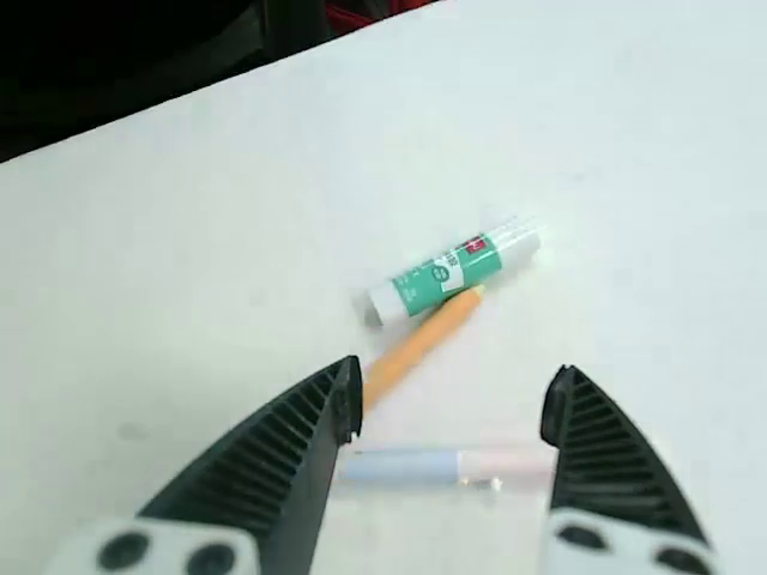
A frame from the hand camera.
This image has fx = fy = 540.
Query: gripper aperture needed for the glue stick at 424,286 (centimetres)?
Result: 2.0 cm.
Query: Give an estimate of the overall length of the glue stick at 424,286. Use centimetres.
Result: 9.4 cm.
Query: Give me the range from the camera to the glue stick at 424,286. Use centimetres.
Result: 25.8 cm.
